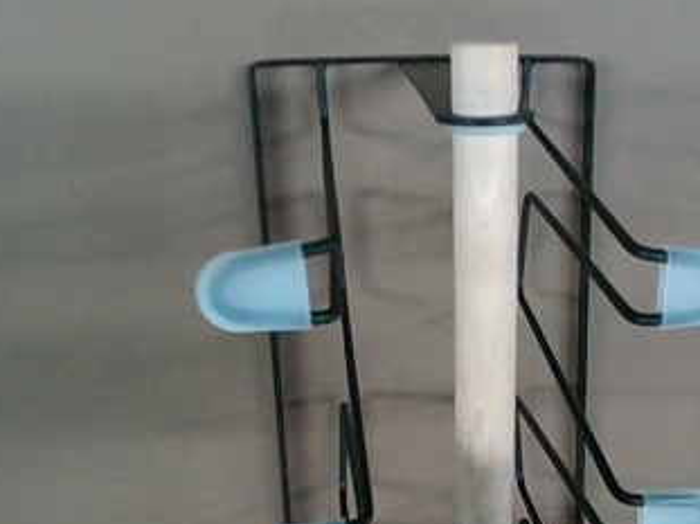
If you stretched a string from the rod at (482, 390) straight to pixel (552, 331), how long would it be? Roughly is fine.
185 mm
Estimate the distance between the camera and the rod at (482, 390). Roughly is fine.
188 mm
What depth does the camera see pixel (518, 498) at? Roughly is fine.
387 mm
